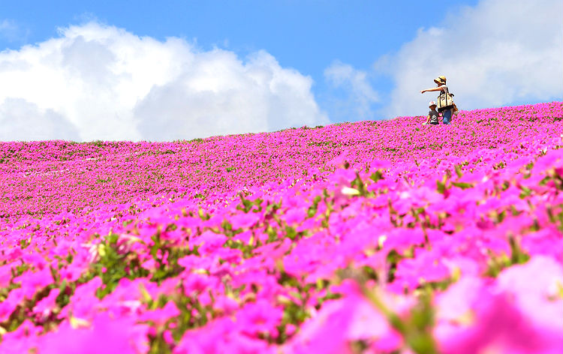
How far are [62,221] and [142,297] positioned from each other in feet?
37.8

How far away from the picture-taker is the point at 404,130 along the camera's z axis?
82.4 feet

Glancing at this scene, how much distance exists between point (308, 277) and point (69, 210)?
16.0 meters

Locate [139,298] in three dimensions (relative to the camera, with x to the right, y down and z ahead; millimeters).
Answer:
(-818, 701, 2416)

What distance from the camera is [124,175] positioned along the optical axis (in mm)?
22453

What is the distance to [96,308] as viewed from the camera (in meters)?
2.41

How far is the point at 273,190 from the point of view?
7.55 metres

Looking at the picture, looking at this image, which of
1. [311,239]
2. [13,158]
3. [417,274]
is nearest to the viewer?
[417,274]

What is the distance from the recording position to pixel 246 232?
325cm

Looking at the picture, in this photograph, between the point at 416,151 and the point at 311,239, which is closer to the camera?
the point at 311,239

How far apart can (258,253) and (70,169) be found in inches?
1036

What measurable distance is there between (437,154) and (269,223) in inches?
584

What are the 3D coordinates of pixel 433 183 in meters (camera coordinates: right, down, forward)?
(1.20, 0.05, 3.32)

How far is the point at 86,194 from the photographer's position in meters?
18.7

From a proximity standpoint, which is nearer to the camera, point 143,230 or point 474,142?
point 143,230

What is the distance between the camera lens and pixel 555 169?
2863mm

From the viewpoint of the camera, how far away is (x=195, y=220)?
3623mm

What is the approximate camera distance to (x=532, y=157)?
5.32 m

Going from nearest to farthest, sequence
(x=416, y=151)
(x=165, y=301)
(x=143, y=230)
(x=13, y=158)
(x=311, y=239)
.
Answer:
1. (x=165, y=301)
2. (x=311, y=239)
3. (x=143, y=230)
4. (x=416, y=151)
5. (x=13, y=158)

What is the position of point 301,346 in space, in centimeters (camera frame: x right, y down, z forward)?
(7, 61, 151)

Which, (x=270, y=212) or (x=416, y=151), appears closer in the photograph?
(x=270, y=212)

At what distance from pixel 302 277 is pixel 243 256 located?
2.17 feet

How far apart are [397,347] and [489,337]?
0.95 feet
